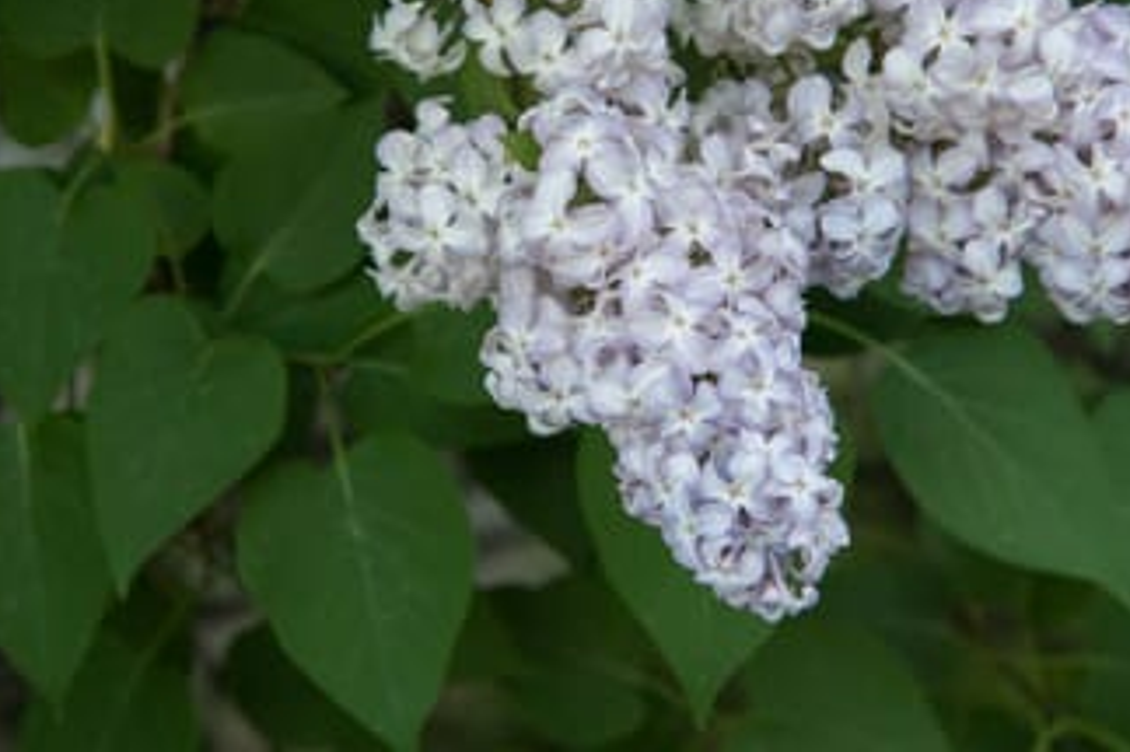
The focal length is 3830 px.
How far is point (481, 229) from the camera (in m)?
0.714
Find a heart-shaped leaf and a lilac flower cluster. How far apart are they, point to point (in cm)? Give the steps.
Heart-shaped leaf: at (173, 424), depth ≈ 80.2 cm
Lilac flower cluster: at (802, 176), depth ≈ 73.5 cm
Gap across the image ≈ 13.8 cm
Depth gap = 80.2 − 73.5 = 6.7 cm
Distance = √(gap across the image² + depth gap²) = √(13.8² + 6.7²) = 15.3 cm
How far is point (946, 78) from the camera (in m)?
0.726
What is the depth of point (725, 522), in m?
0.685
